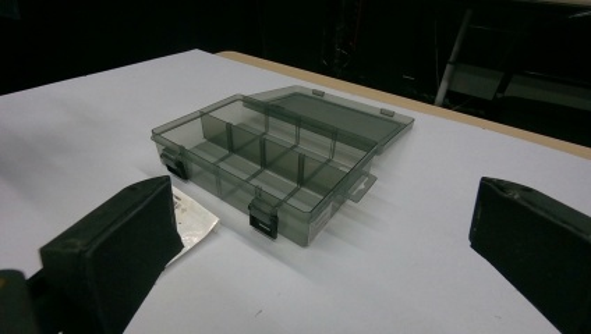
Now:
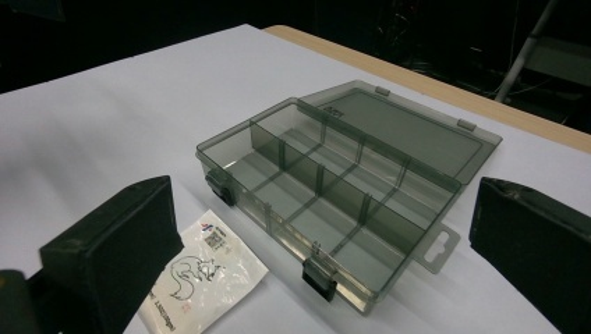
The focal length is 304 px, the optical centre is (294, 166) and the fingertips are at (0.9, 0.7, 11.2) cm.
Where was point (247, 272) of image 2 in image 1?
[201, 224]
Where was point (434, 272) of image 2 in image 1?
[356, 201]
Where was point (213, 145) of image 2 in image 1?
[168, 130]
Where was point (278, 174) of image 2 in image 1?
[227, 156]
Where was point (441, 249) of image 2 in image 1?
[361, 186]
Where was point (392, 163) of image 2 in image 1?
[324, 140]
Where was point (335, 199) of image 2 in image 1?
[278, 170]
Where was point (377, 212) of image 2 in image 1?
[313, 176]
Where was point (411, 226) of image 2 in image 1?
[336, 171]
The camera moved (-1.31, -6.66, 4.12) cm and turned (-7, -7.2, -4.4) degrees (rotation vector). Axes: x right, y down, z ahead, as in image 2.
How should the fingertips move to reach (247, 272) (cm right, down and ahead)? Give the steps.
Match in image 1: (201, 224)
Lens distortion: small
Without the rotation = (201, 224) rotated by (7, 7.2, 4.4) degrees = (240, 180)
Parallax in y = 180 − 272 = -92 px
Pixels from centre = 180 − 166 = 14 px
Depth = (focal length × move down − pixels from centre × move ahead) / parallax = (304 × (-6.66) − 14 × 4.12) / (-92) = (-2024.64 − 57.68) / (-92) = -2082.32 / (-92) = 22.6 cm
Right of the camera = (x − centre x) × depth / focal length = (247 − 294) × 22.6 / 304 = -3.5 cm
Down from the camera = (y − centre y) × depth / focal length = (272 − 166) × 22.6 / 304 = 7.9 cm
Offset = (right, down, depth) − fingertips = (-3.5, 7.9, 22.6) − (0.9, 0.7, 11.2) = (-4.4, 7.2, 11.4) cm
Is that point where the fingertips would close? no
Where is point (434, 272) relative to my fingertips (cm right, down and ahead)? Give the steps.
Match in image 1: (356, 201)
Lens distortion: small
Without the rotation = (356, 201) rotated by (7, 7.2, 4.4) degrees = (395, 171)
Parallax in y = 171 − 272 = -101 px
Pixels from centre = 171 − 166 = 5 px
Depth = (focal length × move down − pixels from centre × move ahead) / parallax = (304 × (-6.66) − 5 × 4.12) / (-101) = (-2024.64 − 20.6) / (-101) = -2045.24 / (-101) = 20.2 cm
Right of the camera = (x − centre x) × depth / focal length = (434 − 294) × 20.2 / 304 = 9.3 cm
Down from the camera = (y − centre y) × depth / focal length = (272 − 166) × 20.2 / 304 = 7.0 cm
Offset = (right, down, depth) − fingertips = (9.3, 7.0, 20.2) − (0.9, 0.7, 11.2) = (8.4, 6.3, 9.0) cm
Is that point where the fingertips would close? no
